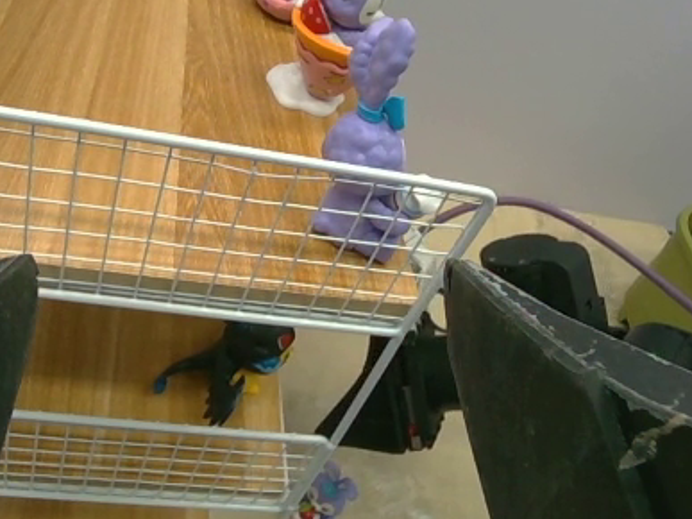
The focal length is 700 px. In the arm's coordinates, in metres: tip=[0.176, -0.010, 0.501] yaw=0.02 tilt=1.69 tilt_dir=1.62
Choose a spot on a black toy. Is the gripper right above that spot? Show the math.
Black toy: at (231, 365)
Spot straight below the gripper: (172, 449)
Gap right in the picture ≈ 0.043 m
Gap up in the picture ≈ 0.118 m
Picture right, in the arm's axes = (cos(yaw), sin(yaw)) = (cos(0.02), sin(0.02)) = (1.000, 0.020)
Picture up, in the arm's axes = (-sin(yaw), cos(yaw)) = (-0.020, 1.000)
Move = gap right × picture right + gap up × picture up = 0.043 × (1.000, 0.020) + 0.118 × (-0.020, 1.000) = (0.041, 0.119) m
Target = tip + move = (0.176, -0.010) + (0.041, 0.119) = (0.217, 0.109) m
Distance to move = √(0.041² + 0.119²) = 0.126 m
Lined up (within 0.02 m)? 0.126 ≥ 0.02, so no
